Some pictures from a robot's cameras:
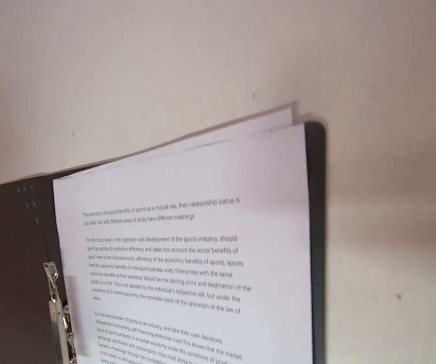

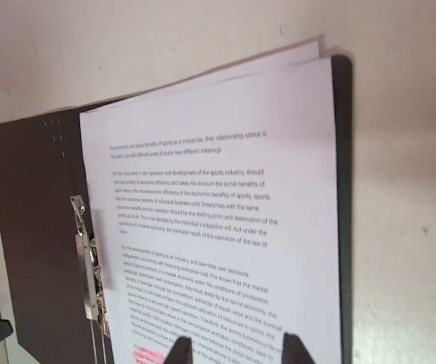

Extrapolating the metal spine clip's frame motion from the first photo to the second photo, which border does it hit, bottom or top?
Top.
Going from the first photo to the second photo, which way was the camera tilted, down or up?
Down.
